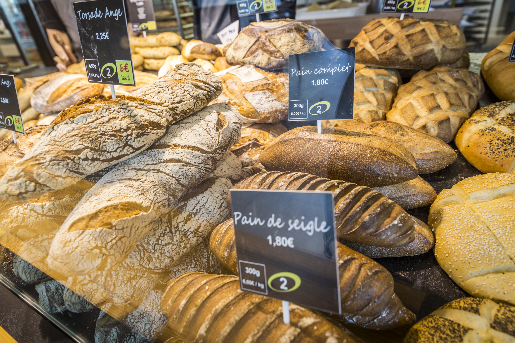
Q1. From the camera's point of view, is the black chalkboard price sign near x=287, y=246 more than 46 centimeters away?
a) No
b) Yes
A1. a

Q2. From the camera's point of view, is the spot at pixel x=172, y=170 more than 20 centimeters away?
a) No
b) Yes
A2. b

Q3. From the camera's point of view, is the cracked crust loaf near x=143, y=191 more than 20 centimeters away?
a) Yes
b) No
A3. a

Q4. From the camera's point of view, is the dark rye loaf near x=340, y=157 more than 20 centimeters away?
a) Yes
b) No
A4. a

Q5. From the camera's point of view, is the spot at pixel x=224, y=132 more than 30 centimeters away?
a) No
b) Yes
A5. b

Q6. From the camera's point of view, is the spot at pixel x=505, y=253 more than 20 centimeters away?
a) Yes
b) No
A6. a

